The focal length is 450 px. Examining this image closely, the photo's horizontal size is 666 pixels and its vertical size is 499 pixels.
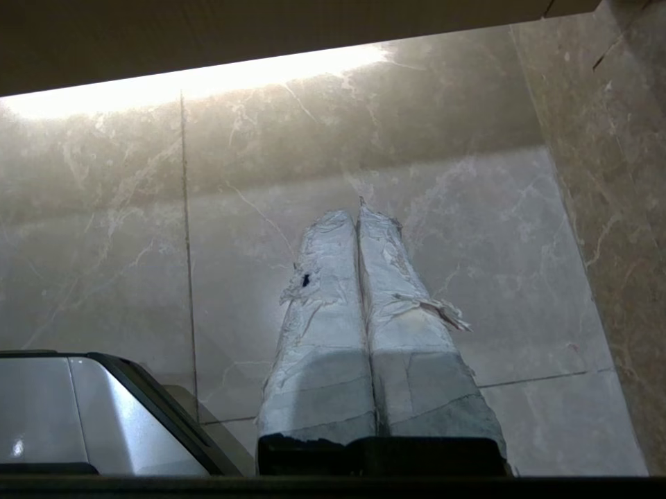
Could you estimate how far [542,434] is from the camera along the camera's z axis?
1.921ft

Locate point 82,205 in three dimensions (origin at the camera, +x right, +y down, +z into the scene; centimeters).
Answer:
(-39.1, -6.9, 67.3)

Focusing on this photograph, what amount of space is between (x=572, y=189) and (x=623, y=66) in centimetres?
18.2

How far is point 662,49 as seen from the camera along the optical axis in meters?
0.46

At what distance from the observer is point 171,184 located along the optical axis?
687 mm

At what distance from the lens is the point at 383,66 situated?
2.472 ft

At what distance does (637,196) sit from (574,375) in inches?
9.72

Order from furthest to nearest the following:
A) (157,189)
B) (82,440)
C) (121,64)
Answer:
1. (157,189)
2. (121,64)
3. (82,440)

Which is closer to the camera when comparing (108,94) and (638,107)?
(638,107)

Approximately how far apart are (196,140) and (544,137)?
55.2cm

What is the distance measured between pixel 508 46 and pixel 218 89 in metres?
0.50

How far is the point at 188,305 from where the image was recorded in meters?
0.64

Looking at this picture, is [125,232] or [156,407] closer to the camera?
[156,407]

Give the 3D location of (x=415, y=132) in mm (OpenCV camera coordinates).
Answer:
(131, -189, 720)

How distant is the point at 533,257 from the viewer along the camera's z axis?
25.67 inches

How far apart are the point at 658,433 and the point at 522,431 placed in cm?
15.6

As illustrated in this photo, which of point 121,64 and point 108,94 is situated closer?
point 121,64

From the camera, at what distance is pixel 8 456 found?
1.154 ft

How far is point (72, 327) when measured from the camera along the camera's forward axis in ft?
2.06

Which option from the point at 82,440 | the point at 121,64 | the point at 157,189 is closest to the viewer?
the point at 82,440

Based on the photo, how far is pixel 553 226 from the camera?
0.67m

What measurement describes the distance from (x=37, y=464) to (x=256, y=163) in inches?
19.13

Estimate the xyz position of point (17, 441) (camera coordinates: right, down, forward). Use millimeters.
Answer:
(-264, 160, 355)
